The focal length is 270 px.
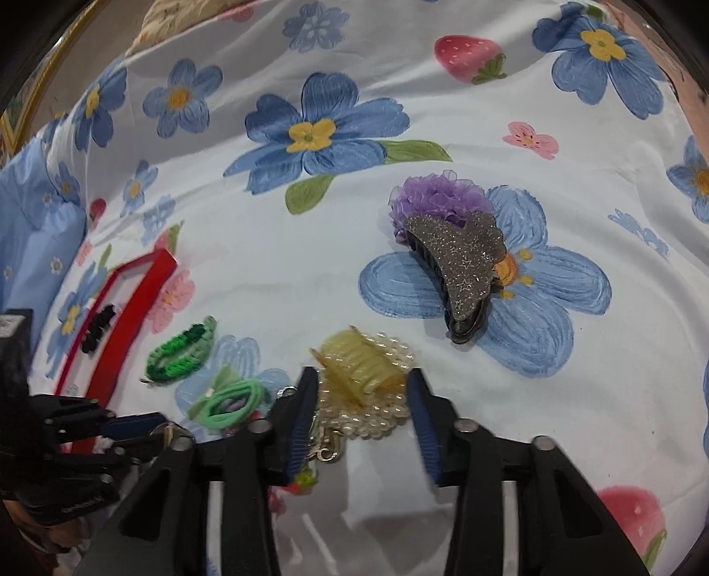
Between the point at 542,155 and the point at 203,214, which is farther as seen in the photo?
the point at 203,214

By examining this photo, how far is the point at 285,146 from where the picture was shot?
1.166 feet

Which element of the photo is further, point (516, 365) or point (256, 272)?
point (256, 272)

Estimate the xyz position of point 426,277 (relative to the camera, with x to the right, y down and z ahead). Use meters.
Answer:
(0.045, -0.018, 0.180)

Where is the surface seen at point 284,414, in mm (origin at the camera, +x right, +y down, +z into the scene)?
(-26, 38, 86)

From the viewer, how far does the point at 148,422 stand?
0.458ft

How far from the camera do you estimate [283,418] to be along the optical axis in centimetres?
8.4

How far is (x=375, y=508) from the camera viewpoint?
0.105 m

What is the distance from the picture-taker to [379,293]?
17.7 cm

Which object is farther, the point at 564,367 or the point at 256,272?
the point at 256,272

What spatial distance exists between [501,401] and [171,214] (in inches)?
19.81

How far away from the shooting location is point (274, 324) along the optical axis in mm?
185

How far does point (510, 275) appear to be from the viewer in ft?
0.545

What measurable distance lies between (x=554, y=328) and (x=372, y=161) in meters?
0.257

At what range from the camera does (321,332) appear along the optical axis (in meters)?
0.172

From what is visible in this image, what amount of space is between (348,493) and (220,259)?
237 mm

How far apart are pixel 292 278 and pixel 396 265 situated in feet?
0.262

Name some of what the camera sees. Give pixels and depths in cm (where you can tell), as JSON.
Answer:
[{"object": "pearl bracelet", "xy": [377, 412]}, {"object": "purple scrunchie", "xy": [437, 195], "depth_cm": 18.7}]
